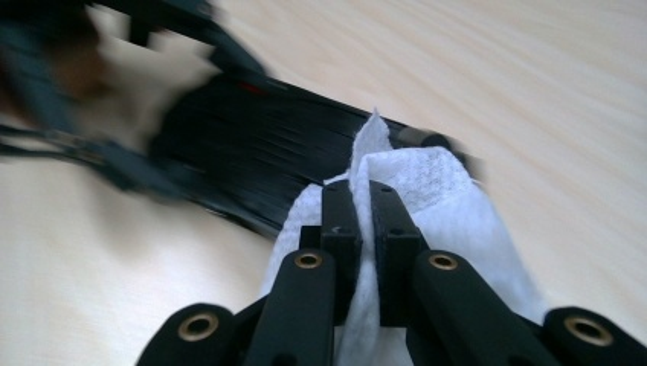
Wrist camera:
**Camera distance of the spot at pixel column 408, row 163?
A) 2.9 centimetres
B) 5.0 centimetres
C) 15.0 centimetres
D) 8.7 centimetres**
D

**Does the spot at pixel column 513, row 142 appear closer to the camera than the spot at pixel column 241, row 20 in this picture?
A) No
B) Yes**
B

**What's the range from the camera to the spot at pixel column 48, row 256?
A) 28.3 centimetres
B) 14.8 centimetres**
B

**From the camera, how far is the spot at pixel column 57, row 240?
A) 15.3 centimetres
B) 22.6 centimetres
C) 10.3 centimetres**
A

**Measured from the camera, is the spot at pixel column 261, row 67 farther than the spot at pixel column 93, row 255?
A) No
B) Yes**
B

